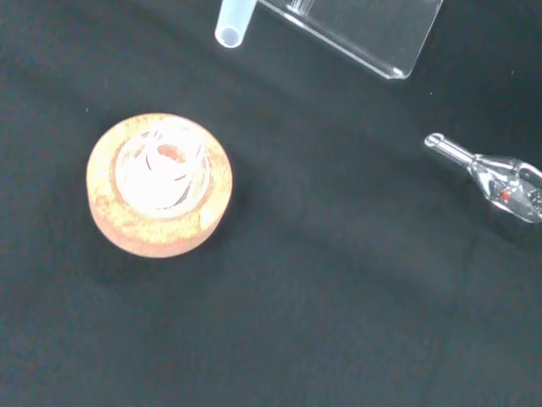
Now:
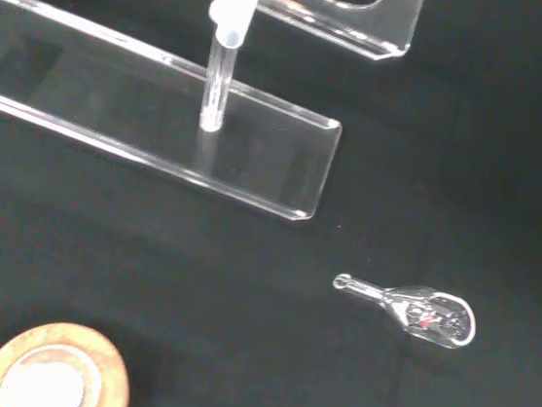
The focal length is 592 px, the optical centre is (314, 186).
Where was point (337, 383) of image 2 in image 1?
[419, 232]
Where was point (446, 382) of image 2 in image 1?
[521, 252]
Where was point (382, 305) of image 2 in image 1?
[469, 170]
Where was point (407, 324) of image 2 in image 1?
[489, 194]
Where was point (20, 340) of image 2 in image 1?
[134, 122]
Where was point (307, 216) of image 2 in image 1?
[403, 75]
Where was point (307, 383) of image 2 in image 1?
[392, 227]
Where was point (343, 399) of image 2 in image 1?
[423, 248]
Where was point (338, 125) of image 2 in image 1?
out of view
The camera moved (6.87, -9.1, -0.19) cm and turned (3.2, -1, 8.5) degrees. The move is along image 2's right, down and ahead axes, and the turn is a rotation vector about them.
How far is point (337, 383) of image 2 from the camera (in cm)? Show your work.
Match in image 1: (419, 232)
Lens distortion: small
With the camera's turn undone = (419, 232) rotated by (-3.2, 1, -8.5) degrees = (438, 249)
Parallax in y = 249 − 383 = -134 px
Pixels from centre = 249 − 186 = 63 px
Depth = (focal length × move down − pixels from centre × move ahead) / parallax = (592 × (-9.1) − 63 × (-0.19)) / (-134) = (-5387.2 − (-11.97)) / (-134) = -5375.23 / (-134) = 40.1 cm
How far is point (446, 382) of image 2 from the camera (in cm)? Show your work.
Match in image 1: (521, 252)
Lens distortion: small
With the camera's turn undone = (521, 252) rotated by (-3.2, 1, -8.5) degrees = (544, 254)
Parallax in y = 254 − 382 = -128 px
Pixels from centre = 254 − 186 = 68 px
Depth = (focal length × move down − pixels from centre × move ahead) / parallax = (592 × (-9.1) − 68 × (-0.19)) / (-128) = (-5387.2 − (-12.92)) / (-128) = -5374.28 / (-128) = 42.0 cm
